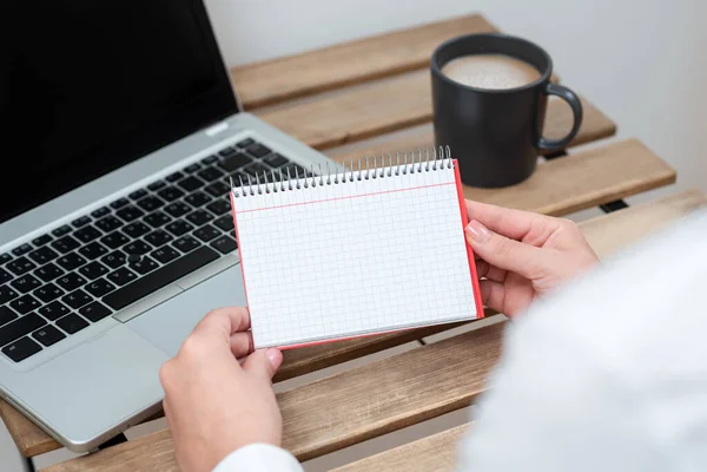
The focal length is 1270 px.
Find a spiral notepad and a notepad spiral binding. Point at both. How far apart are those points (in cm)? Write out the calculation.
Spiral notepad: pixel (354, 251), depth: about 79.0 cm
Notepad spiral binding: pixel (347, 175), depth: about 79.4 cm
Difference in the image plane: about 4.8 cm
Depth difference = 79.4 - 79.0 = 0.4 cm
Total distance = sqrt(difference in the image plane^2 + depth difference^2) = sqrt(4.8^2 + 0.4^2) = 4.8 cm
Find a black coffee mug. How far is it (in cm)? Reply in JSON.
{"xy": [496, 113], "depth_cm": 91.0}
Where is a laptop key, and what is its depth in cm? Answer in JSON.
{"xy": [160, 277], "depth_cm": 86.7}
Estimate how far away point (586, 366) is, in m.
0.561
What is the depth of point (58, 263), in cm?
88.1
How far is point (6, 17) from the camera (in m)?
0.888
